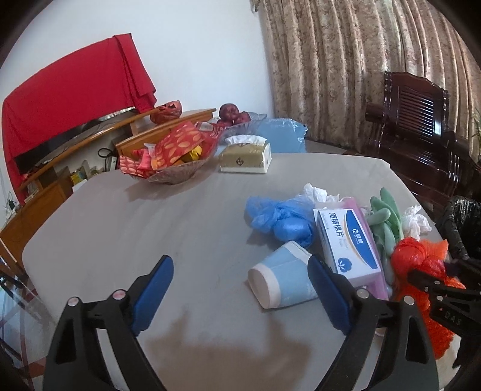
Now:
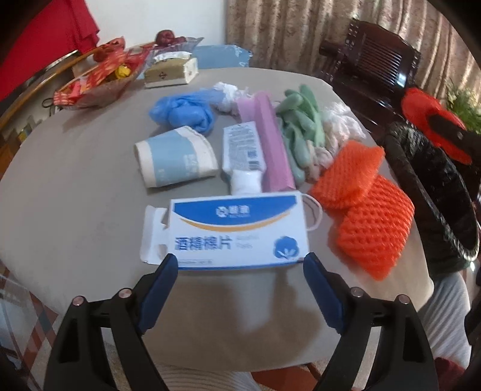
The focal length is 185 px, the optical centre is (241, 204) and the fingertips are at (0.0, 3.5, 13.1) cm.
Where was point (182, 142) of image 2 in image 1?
[300, 267]
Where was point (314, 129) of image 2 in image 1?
[398, 242]
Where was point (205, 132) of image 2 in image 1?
[308, 246]
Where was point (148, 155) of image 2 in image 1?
[276, 285]
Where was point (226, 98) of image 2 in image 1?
[318, 203]
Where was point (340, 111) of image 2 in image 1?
[414, 213]
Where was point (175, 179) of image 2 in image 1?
[296, 303]
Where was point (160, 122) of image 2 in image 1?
[262, 231]
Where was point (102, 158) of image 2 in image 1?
[195, 256]
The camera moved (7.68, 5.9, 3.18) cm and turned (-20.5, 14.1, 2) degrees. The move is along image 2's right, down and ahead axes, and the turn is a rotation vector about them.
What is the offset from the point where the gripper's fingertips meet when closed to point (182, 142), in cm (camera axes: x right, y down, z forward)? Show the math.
Match in image 1: (300, 267)
Lens distortion: too large to triangulate
Estimated depth ~ 17.6 cm
Right of the camera ~ -6.0 cm
Down from the camera ~ -6.4 cm
From the fingertips = (right, down, depth) - fingertips = (-6.0, -6.4, 17.6) - (0.0, 3.5, 13.1) = (-6.0, -9.9, 4.5) cm
Would closing now pinch that exact spot? no
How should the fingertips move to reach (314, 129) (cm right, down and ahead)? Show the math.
Match in image 1: (398, 242)
Lens distortion: too large to triangulate
Estimated depth ~ 17.1 cm
Right of the camera ~ 7.6 cm
Down from the camera ~ -7.8 cm
From the fingertips = (right, down, depth) - fingertips = (7.6, -7.8, 17.1) - (0.0, 3.5, 13.1) = (7.6, -11.3, 4.0) cm
Would closing now pinch that exact spot? no
